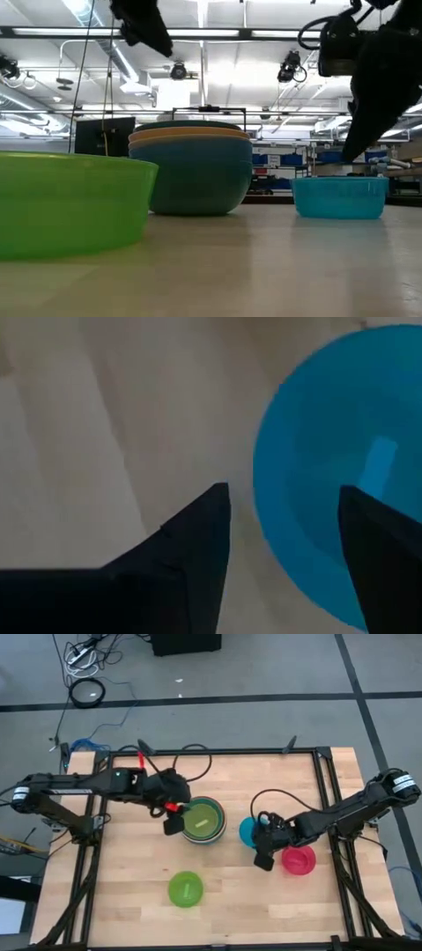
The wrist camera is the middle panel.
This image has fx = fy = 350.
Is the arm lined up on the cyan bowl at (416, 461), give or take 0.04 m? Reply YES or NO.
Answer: NO
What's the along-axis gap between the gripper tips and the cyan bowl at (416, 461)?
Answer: around 6.4 cm
